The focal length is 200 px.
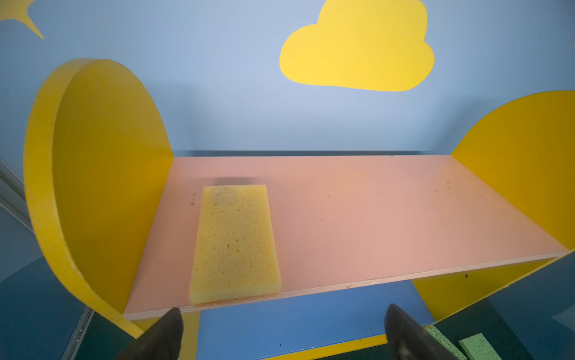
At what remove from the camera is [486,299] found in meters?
0.631

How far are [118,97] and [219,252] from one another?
144 mm

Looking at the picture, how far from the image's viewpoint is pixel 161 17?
0.253 m

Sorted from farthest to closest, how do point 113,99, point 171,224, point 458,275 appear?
point 458,275 > point 171,224 > point 113,99

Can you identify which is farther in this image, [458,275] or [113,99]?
[458,275]

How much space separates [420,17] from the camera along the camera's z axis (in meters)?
0.294

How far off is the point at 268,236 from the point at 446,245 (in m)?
0.205

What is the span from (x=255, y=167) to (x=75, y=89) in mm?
184

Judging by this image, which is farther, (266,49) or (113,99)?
(266,49)

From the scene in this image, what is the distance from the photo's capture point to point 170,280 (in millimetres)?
170

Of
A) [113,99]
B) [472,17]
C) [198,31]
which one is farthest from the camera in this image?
[472,17]

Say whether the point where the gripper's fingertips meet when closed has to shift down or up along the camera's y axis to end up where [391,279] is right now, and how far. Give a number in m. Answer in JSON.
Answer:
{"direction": "down", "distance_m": 0.025}

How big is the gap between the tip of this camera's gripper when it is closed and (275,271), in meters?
0.087

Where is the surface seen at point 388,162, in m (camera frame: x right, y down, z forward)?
(0.173, -0.052, 0.328)

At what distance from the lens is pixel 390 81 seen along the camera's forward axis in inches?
13.72

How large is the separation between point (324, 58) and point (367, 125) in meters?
0.153

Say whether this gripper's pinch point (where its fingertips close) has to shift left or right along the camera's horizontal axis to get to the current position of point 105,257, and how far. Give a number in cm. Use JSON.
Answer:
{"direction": "left", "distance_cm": 11.7}

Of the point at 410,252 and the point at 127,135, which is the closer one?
the point at 127,135

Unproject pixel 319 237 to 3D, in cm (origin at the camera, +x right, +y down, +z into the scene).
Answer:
(3.9, 4.0, 21.7)

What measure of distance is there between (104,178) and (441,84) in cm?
50.2

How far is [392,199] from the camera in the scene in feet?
0.884

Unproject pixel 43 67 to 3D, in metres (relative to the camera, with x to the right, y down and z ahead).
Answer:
(-0.316, -0.162, 0.269)

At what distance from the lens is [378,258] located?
0.684 ft

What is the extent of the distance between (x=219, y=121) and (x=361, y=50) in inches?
9.95

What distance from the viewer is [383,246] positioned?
21.9cm

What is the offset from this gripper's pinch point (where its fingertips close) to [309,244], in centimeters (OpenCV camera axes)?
(2.8, -0.5, 11.5)

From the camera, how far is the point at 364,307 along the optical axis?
1.422 ft
